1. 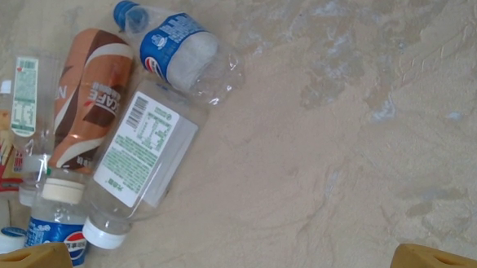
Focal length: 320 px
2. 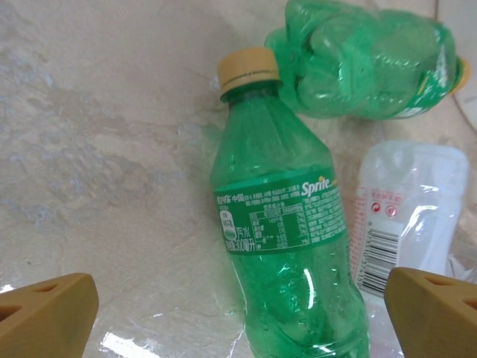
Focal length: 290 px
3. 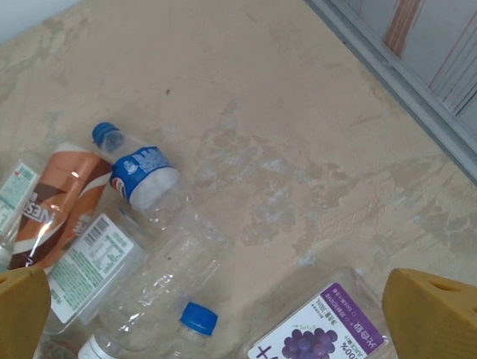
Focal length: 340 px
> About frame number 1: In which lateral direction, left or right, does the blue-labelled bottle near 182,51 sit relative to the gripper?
left
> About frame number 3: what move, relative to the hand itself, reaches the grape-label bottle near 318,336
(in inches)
3.1 to the right, 6.5 down, 4.1 forward
